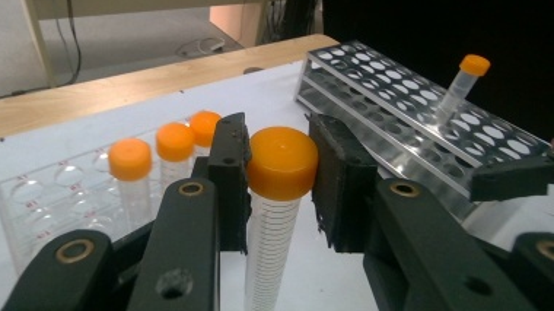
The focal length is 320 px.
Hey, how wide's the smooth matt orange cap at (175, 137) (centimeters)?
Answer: My estimate is 1.9cm.
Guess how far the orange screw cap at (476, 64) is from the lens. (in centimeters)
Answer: Maybe 29.1cm.
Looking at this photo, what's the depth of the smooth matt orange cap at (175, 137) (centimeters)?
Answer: Roughly 17.0cm.
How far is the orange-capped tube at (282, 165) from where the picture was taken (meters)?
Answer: Looks like 0.093m.
